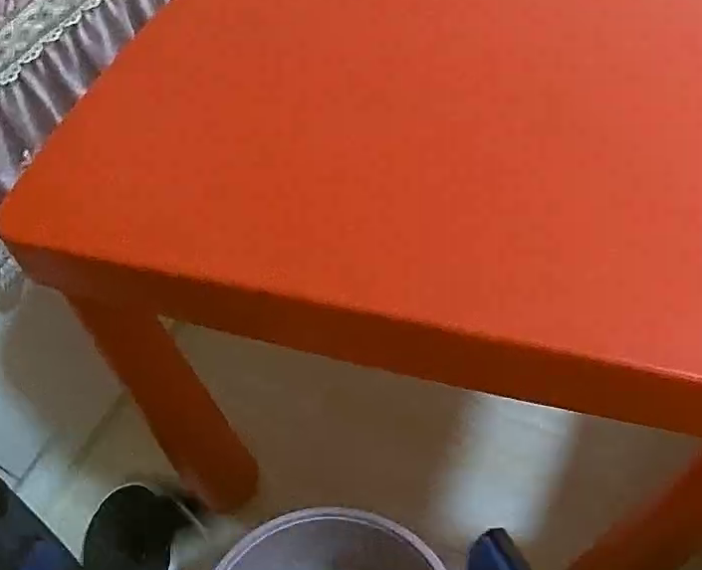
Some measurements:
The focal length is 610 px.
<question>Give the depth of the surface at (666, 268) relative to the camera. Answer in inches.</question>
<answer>10.4 inches.</answer>
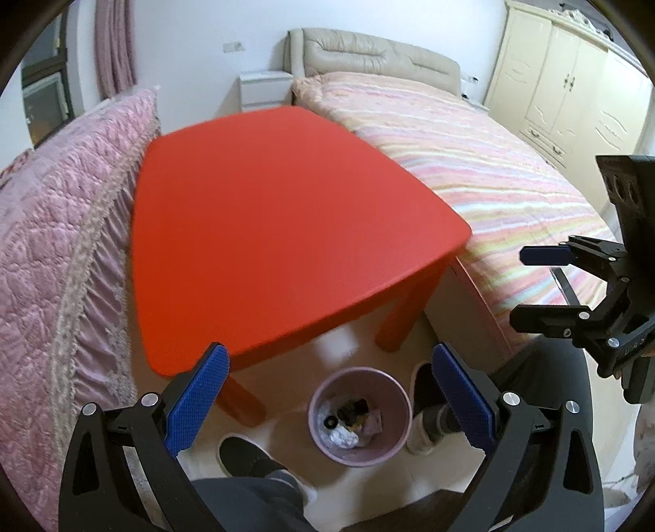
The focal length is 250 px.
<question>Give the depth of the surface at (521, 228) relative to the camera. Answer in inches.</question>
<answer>21.3 inches.</answer>
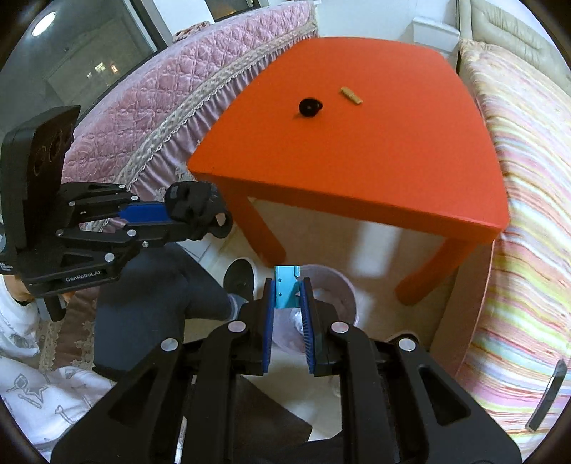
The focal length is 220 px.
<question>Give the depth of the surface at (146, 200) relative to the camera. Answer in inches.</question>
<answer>17.0 inches.</answer>
